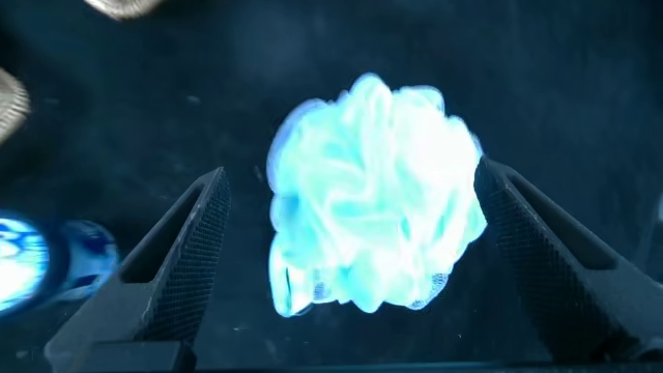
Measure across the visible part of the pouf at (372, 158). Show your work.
Actual span: about 13.0 cm
Endpoints: (368, 73), (380, 304)
Apparent span = sqrt((380 - 368)^2 + (304 - 73)^2) = 231 px
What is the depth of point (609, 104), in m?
0.338
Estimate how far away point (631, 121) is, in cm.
34.0
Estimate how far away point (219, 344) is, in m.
0.222
